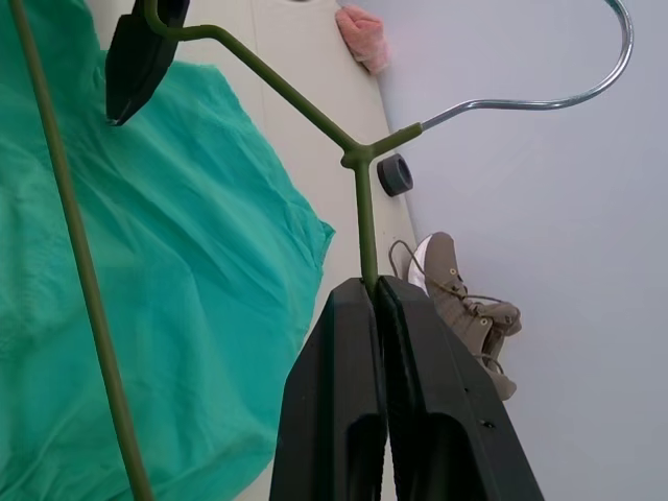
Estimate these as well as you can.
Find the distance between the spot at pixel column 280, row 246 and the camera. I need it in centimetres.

34.8 cm

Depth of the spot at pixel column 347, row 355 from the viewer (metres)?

0.067 m

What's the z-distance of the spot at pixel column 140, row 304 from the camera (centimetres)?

21.6 cm

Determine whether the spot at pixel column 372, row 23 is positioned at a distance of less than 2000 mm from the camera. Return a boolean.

True

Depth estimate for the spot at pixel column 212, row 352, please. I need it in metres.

0.236 m

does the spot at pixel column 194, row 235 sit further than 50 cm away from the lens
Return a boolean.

False

